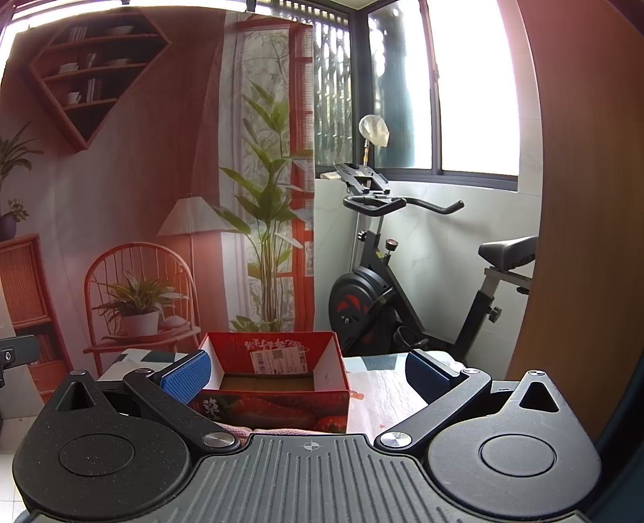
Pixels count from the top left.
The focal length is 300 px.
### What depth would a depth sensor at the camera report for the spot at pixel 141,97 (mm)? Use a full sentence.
The camera is separated from the spot at pixel 141,97 by 731 mm.

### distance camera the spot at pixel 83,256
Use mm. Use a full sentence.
The estimated depth of the spot at pixel 83,256 from the camera is 782 mm.

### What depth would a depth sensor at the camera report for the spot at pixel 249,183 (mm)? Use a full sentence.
The spot at pixel 249,183 has a depth from the camera of 1025 mm.

